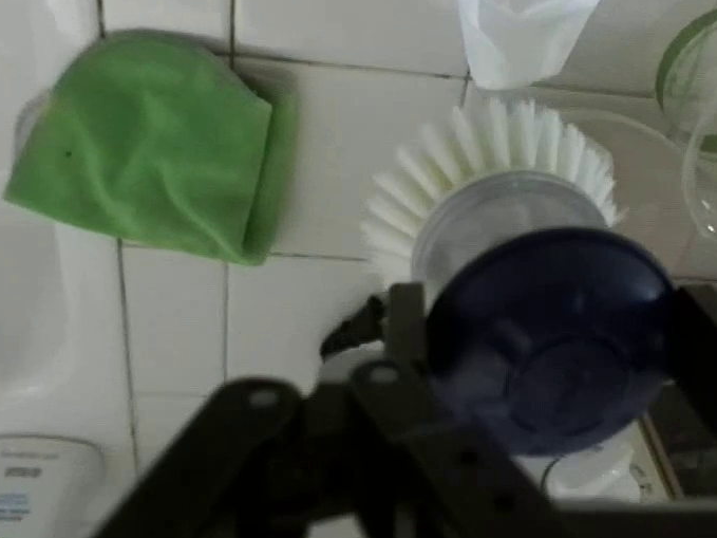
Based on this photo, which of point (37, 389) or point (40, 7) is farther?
point (37, 389)

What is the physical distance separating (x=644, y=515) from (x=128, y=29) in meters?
0.320

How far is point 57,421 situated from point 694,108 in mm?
405

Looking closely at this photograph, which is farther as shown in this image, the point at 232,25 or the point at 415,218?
the point at 232,25

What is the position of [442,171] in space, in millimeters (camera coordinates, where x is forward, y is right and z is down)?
(209, 23, -26)

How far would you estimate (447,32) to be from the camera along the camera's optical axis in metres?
0.353

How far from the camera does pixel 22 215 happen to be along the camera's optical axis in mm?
614

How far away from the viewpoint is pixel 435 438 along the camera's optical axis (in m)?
0.100

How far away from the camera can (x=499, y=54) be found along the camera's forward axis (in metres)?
0.321

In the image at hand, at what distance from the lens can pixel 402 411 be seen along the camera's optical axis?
114mm

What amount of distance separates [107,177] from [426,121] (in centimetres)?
15.4

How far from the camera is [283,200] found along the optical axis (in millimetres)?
405

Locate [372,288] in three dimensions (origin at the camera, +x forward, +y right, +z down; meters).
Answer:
(0.440, 0.008, 0.011)

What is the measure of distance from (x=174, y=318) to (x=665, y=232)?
279 mm

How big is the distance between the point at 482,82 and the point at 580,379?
7.01 inches

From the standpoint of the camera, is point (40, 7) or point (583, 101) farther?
point (583, 101)

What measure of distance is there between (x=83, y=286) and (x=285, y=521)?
13.61 inches

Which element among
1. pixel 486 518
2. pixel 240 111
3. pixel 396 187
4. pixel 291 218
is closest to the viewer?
pixel 486 518

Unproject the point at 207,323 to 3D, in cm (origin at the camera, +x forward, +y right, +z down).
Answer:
(45.3, -8.6, 3.1)

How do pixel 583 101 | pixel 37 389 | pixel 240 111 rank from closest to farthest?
pixel 240 111 < pixel 583 101 < pixel 37 389

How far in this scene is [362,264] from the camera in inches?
16.98

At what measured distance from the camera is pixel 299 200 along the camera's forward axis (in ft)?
1.330

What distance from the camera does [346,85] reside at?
1.205 feet
